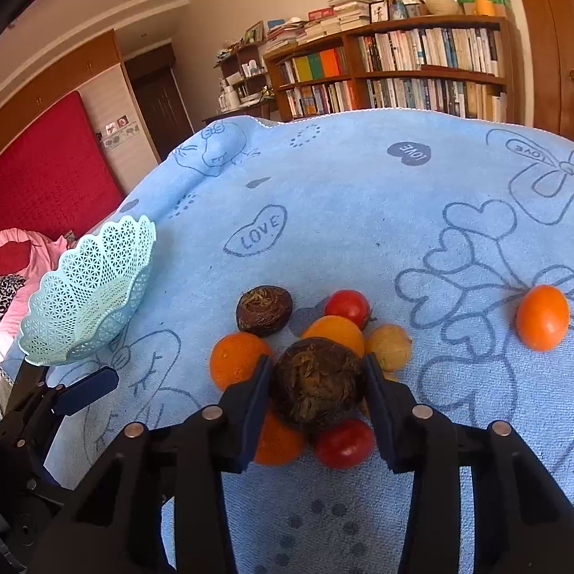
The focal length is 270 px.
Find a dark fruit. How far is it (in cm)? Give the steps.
Position in the image: (264, 309)
Edges: (238, 304), (289, 316)
Span in pixels = √((289 − 238)² + (316 − 304)²) = 52 px
Actual span ≈ 3.6 cm
Distance = focal length × actual span ÷ span in pixels = 270 × 3.6 ÷ 52 = 18.7 cm
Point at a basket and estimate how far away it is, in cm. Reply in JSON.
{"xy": [107, 268], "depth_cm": 28.2}
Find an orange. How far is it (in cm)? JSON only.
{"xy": [544, 311], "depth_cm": 11.4}
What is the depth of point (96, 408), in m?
0.16
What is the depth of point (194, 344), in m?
0.19
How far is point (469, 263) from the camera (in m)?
0.18
